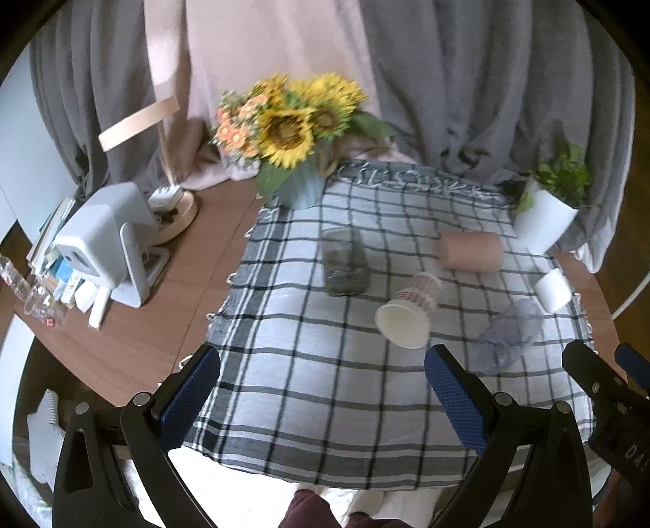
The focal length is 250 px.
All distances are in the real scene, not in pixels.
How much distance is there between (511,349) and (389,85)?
0.560 m

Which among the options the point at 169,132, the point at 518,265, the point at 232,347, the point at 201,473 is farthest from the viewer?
the point at 169,132

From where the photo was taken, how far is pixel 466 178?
1.702 ft

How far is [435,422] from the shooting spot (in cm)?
24.3

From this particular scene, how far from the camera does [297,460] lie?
22.4 cm

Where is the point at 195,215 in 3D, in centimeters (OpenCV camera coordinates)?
(-29.3, -13.9, 51.2)

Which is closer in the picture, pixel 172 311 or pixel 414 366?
pixel 414 366

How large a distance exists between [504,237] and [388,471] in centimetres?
51.1

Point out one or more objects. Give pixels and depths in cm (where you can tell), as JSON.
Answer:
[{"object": "tan cup", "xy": [471, 252], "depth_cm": 35.0}, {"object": "clear plastic cup", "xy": [510, 335]}, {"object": "patterned paper cup", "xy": [410, 311], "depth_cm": 27.0}, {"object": "white plant pot", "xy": [542, 221]}, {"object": "checked cloth", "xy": [325, 386], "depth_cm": 28.4}, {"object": "small white cup", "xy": [553, 290]}]

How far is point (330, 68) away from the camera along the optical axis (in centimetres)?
37.2

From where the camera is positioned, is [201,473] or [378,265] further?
[378,265]

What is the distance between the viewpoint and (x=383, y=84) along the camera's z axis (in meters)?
0.433

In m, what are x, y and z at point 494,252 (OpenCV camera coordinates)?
(0.281, -0.039, 0.338)

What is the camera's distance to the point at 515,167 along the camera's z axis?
1.592ft

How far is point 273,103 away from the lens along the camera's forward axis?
290 millimetres

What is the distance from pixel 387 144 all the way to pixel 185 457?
726 millimetres

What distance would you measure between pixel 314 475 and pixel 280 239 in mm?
375

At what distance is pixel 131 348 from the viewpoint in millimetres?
312
